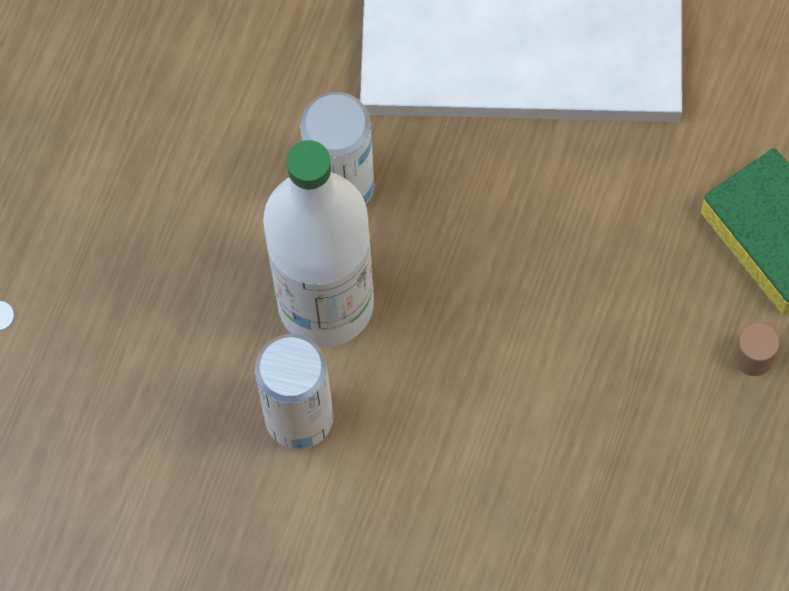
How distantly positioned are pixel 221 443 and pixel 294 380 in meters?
0.15

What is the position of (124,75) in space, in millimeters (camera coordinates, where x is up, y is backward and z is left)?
(179, -2261, 220)

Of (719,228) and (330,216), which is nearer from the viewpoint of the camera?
(330,216)

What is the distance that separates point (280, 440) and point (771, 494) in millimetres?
380

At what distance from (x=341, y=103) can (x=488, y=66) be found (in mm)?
179

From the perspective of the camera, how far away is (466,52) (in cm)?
223.9

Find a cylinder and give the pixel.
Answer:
(756, 349)

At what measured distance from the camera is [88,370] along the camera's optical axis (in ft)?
7.15

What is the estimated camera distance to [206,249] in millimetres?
2211

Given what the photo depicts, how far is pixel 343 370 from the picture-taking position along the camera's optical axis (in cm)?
217.6

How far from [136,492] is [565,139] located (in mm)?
445

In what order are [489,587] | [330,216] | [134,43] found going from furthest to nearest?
[134,43], [489,587], [330,216]

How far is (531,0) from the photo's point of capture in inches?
88.70

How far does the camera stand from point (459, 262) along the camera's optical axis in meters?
2.20

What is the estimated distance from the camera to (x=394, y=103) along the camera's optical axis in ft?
7.30

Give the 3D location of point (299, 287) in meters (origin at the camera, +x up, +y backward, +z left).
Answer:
(0.006, -2.055, 0.070)

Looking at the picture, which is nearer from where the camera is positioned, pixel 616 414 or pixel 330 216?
pixel 330 216

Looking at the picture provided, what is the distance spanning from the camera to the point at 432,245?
220.9 centimetres

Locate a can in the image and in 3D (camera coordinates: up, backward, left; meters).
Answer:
[343, 137], at (0.119, -2.096, 0.039)
